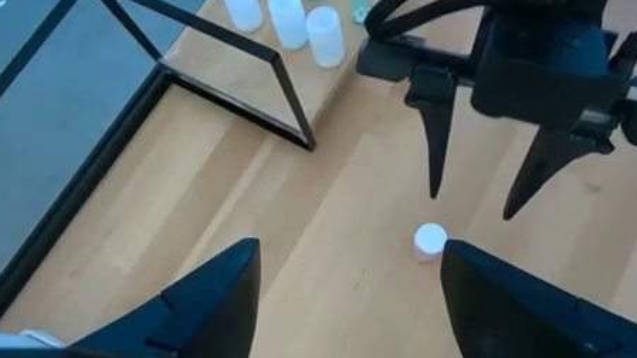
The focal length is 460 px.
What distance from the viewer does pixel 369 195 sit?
48.3 cm

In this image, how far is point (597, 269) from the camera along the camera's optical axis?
1.412 feet

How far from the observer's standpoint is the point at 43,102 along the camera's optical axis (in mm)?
1646

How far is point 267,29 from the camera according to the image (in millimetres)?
514

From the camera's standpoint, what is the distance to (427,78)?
27.0 cm

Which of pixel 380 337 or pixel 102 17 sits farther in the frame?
pixel 102 17

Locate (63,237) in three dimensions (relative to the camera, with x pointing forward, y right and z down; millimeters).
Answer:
(511, -290, 67)

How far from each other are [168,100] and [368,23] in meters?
0.353

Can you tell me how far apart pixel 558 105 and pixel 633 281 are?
298mm

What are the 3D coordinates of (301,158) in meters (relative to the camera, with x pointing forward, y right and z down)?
(0.508, -0.019, -0.023)

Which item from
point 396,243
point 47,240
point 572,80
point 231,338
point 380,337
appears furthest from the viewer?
point 47,240

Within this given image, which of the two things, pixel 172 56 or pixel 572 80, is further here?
pixel 172 56

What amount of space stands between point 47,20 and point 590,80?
6.724 ft

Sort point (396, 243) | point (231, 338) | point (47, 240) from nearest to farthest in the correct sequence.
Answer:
point (231, 338), point (396, 243), point (47, 240)

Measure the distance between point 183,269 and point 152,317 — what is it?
1.435ft

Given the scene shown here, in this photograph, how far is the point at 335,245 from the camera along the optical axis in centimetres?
47.0

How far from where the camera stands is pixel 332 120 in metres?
0.518

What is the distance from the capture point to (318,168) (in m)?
0.501

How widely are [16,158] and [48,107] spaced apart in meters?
0.213

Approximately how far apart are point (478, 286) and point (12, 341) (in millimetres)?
433

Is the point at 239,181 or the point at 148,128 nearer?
the point at 239,181

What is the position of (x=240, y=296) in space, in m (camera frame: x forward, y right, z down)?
(0.092, -0.016, 0.024)

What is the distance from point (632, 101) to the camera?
9.42 inches
